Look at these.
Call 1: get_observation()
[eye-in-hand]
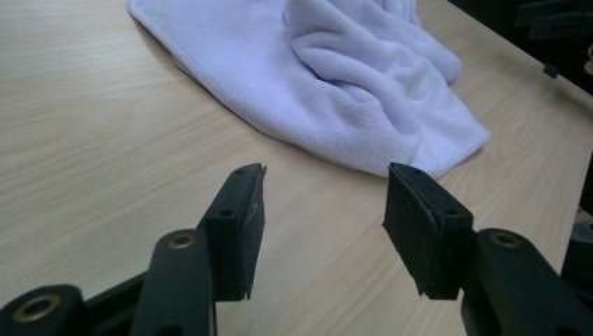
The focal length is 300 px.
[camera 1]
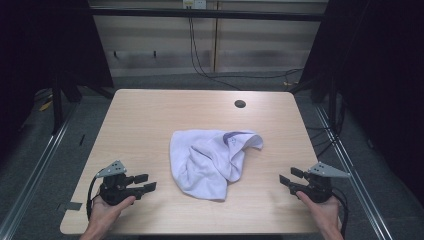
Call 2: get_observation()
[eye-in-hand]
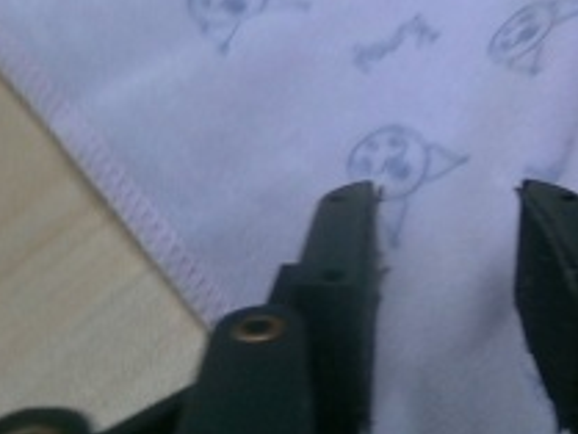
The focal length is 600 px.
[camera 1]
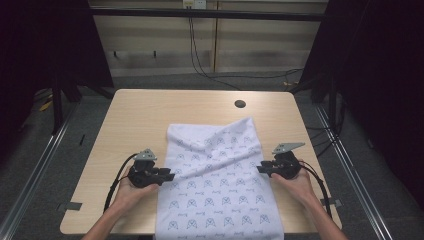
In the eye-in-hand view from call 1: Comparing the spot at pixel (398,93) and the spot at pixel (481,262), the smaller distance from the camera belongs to the spot at pixel (481,262).
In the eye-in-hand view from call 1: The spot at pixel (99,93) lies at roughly 182 mm from the camera.
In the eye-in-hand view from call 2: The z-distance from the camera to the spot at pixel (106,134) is 114 mm.
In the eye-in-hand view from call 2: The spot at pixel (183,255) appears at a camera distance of 102 mm.
